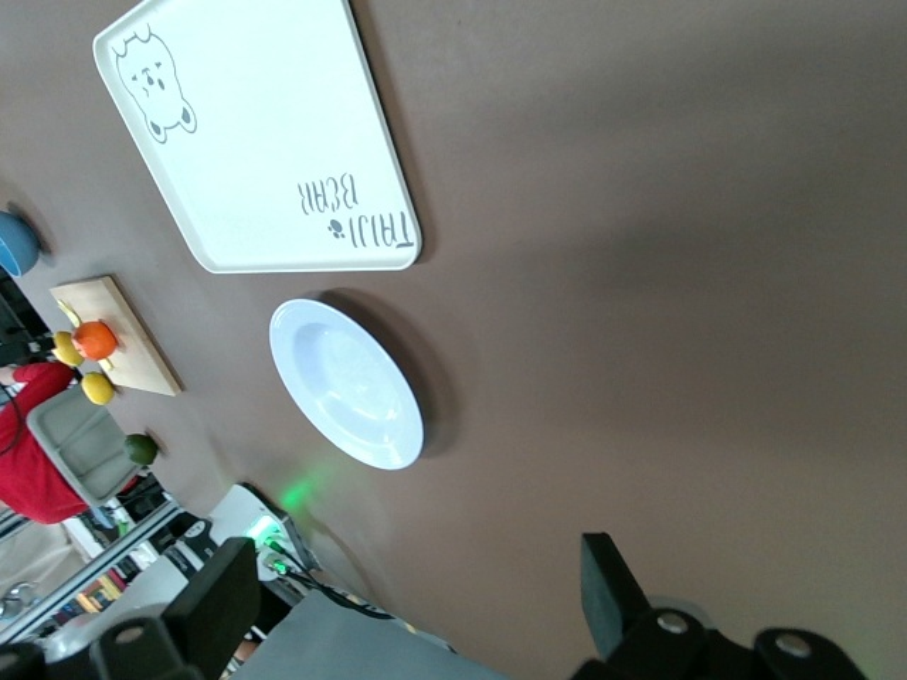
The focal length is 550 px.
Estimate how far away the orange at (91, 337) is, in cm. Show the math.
True size ≈ 7.4 cm
Opposite edges: (79, 325), (108, 354)
Apparent size = √((108 - 79)² + (354 - 325)²) = 41 px
Distance from the camera = focal length · true size / apparent size = 550 · 7.4 / 41 = 99.3 cm
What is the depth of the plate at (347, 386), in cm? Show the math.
True size ≈ 21.4 cm
Opposite edges: (282, 307), (411, 462)
Apparent size = √((411 - 282)² + (462 - 307)²) = 202 px
Distance from the camera = focal length · true size / apparent size = 550 · 21.4 / 202 = 58.3 cm
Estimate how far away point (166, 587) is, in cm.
92.2
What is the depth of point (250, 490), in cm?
108.5
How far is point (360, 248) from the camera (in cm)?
50.4
